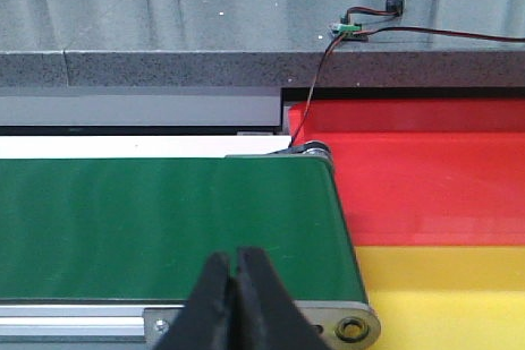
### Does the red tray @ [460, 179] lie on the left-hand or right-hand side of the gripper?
Right.

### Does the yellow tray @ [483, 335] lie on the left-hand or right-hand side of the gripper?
Right.

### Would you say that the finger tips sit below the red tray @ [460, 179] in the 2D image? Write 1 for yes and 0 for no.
1.

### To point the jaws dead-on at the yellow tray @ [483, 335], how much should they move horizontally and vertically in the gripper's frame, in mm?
Right 147 millimeters, then down 156 millimeters.

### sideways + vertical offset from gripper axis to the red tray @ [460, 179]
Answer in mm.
Right 201 millimeters, then down 137 millimeters.

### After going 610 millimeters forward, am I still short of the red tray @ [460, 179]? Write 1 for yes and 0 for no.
0

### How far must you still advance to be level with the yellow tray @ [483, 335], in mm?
Approx. 178 millimeters.

